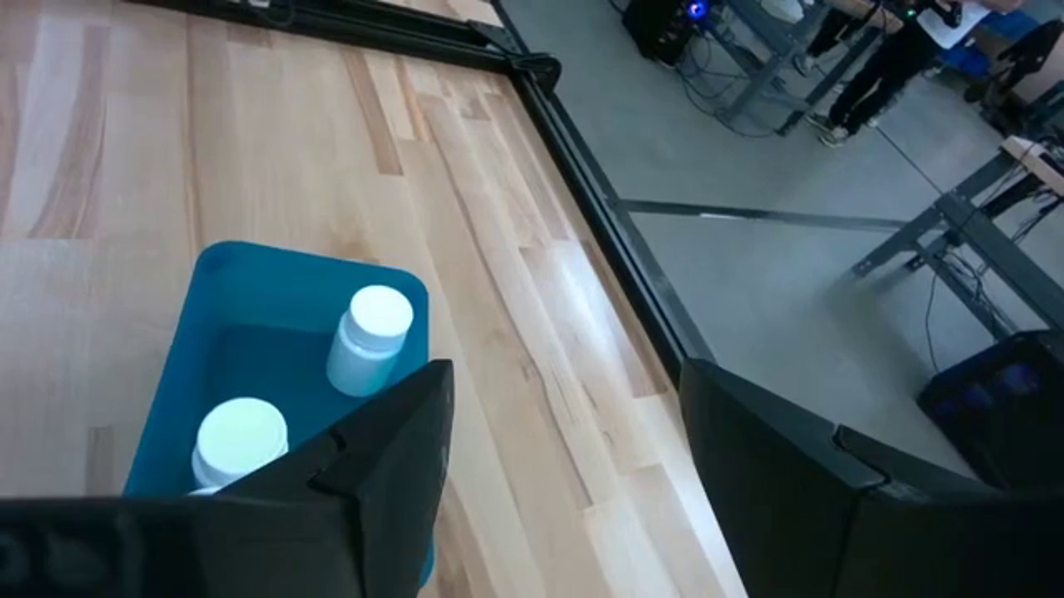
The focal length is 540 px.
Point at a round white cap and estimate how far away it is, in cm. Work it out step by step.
Location: (378, 321)
Edge pixels: (366, 348), (390, 288)
Size in pixels = √((390 − 366)² + (348 − 288)²) = 65 px
True size ≈ 3.7 cm
Depth = focal length × true size ÷ size in pixels = 540 × 3.7 ÷ 65 = 30.7 cm
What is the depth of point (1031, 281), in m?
2.12
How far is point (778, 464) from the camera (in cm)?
7.2
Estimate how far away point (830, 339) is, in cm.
225.6
